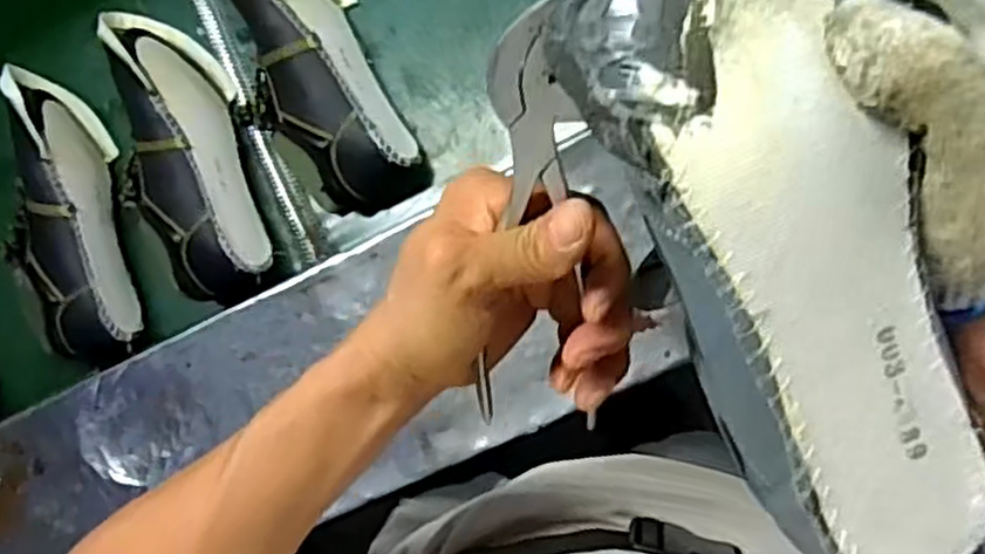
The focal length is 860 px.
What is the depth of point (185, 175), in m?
0.82
